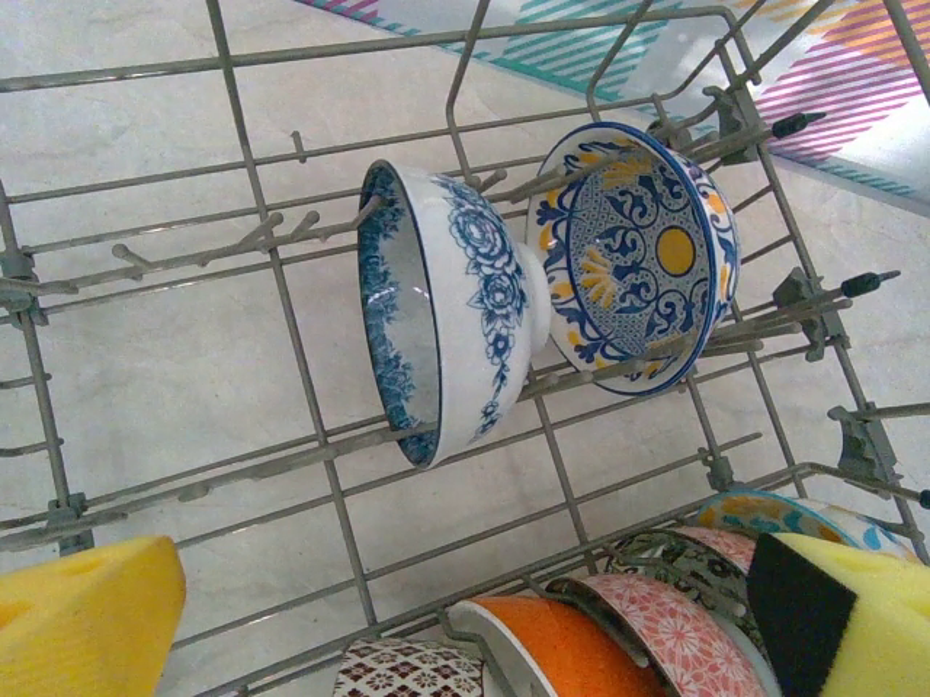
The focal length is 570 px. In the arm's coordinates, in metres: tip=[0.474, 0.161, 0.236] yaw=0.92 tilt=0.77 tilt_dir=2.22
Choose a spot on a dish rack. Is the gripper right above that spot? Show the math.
Dish rack: at (291, 363)
Where the gripper would land: (362, 528)
Error right in the picture ~ -0.041 m
Error up in the picture ~ 0.085 m
Picture right, in the arm's axes = (cos(yaw), sin(yaw)) = (cos(0.92), sin(0.92)) = (0.606, 0.796)
Picture up, in the arm's axes = (-sin(yaw), cos(yaw)) = (-0.796, 0.606)
Move = error right * picture right + error up * picture up = -0.041 * (0.606, 0.796) + 0.085 * (-0.796, 0.606) = (-0.093, 0.019) m
New position = tip + move = (0.474, 0.161) + (-0.093, 0.019) = (0.381, 0.180) m
Distance to move = sqrt((-0.093)**2 + 0.019**2) = 0.095 m
Lined up (within 0.02 m)? 0.095 >= 0.02, so no
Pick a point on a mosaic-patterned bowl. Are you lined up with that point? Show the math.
Mosaic-patterned bowl: at (407, 671)
Where the gripper would land: (362, 528)
Error right in the picture ~ 0.009 m
Error up in the picture ~ -0.043 m
Picture right, in the arm's axes = (cos(yaw), sin(yaw)) = (cos(0.92), sin(0.92)) = (0.606, 0.796)
Picture up, in the arm's axes = (-sin(yaw), cos(yaw)) = (-0.796, 0.606)
Move = error right * picture right + error up * picture up = 0.009 * (0.606, 0.796) + (-0.043) * (-0.796, 0.606) = (0.040, -0.019) m
New position = tip + move = (0.474, 0.161) + (0.040, -0.019) = (0.514, 0.142) m
Distance to move = sqrt(0.040**2 + (-0.019)**2) = 0.044 m
Lined up (within 0.02 m)? 0.044 >= 0.02, so no
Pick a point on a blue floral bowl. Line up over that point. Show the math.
Blue floral bowl: at (465, 320)
Where the gripper would land: (362, 528)
Error right in the picture ~ 0.016 m
Error up in the picture ~ 0.063 m
Picture right, in the arm's axes = (cos(yaw), sin(yaw)) = (cos(0.92), sin(0.92)) = (0.606, 0.796)
Picture up, in the arm's axes = (-sin(yaw), cos(yaw)) = (-0.796, 0.606)
Move = error right * picture right + error up * picture up = 0.016 * (0.606, 0.796) + 0.063 * (-0.796, 0.606) = (-0.040, 0.051) m
New position = tip + move = (0.474, 0.161) + (-0.040, 0.051) = (0.434, 0.212) m
Distance to move = sqrt((-0.040)**2 + 0.051**2) = 0.065 m
Lined up to begin with (within 0.02 m)? 0.065 >= 0.02, so no
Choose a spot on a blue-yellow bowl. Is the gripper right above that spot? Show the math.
Blue-yellow bowl: at (640, 262)
Where the gripper would land: (362, 528)
Error right in the picture ~ 0.131 m
Error up in the picture ~ 0.131 m
Picture right, in the arm's axes = (cos(yaw), sin(yaw)) = (cos(0.92), sin(0.92)) = (0.606, 0.796)
Picture up, in the arm's axes = (-sin(yaw), cos(yaw)) = (-0.796, 0.606)
Move = error right * picture right + error up * picture up = 0.131 * (0.606, 0.796) + 0.131 * (-0.796, 0.606) = (-0.025, 0.184) m
New position = tip + move = (0.474, 0.161) + (-0.025, 0.184) = (0.449, 0.345) m
Distance to move = sqrt((-0.025)**2 + 0.184**2) = 0.186 m
Lined up (within 0.02 m)? 0.186 >= 0.02, so no
